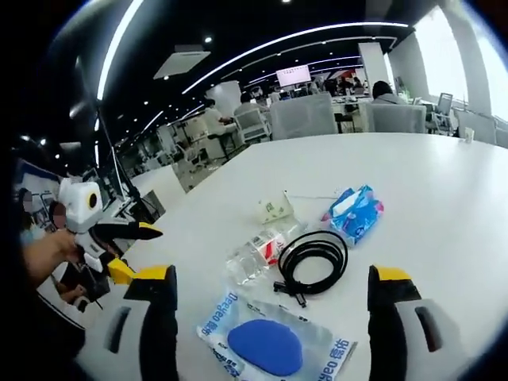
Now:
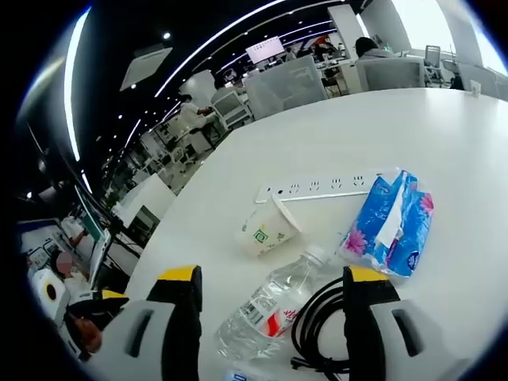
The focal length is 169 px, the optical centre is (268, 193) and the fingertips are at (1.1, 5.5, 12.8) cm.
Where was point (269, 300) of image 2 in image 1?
[270, 234]
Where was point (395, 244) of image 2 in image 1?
[349, 221]
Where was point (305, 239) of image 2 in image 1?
[295, 217]
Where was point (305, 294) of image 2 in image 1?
[291, 237]
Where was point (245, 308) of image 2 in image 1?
[254, 239]
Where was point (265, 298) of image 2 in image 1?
[267, 234]
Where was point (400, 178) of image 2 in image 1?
[360, 188]
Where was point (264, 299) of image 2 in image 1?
[267, 234]
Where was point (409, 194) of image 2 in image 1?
[364, 197]
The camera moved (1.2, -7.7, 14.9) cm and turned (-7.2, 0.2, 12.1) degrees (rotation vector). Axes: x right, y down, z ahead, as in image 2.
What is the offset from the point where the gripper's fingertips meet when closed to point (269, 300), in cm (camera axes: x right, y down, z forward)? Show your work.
Same point in image 1: (270, 234)
Lens distortion: too large to triangulate
Depth by eye ≈ 15.1 cm
Right of the camera ≈ 0.1 cm
Down from the camera ≈ 11.2 cm
Offset = (right, down, depth) - fingertips = (0.1, 11.2, 15.1) - (1.1, 5.5, 12.8) = (-1.0, 5.7, 2.3) cm
Would the fingertips close on that exact spot? no
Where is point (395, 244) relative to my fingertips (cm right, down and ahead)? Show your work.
Same point in image 1: (349, 221)
Lens distortion: too large to triangulate
Depth by eye ≈ 14.6 cm
Right of the camera ≈ 14.6 cm
Down from the camera ≈ 5.9 cm
Offset = (right, down, depth) - fingertips = (14.6, 5.9, 14.6) - (1.1, 5.5, 12.8) = (13.5, 0.4, 1.8) cm
Would the fingertips close on that exact spot? no
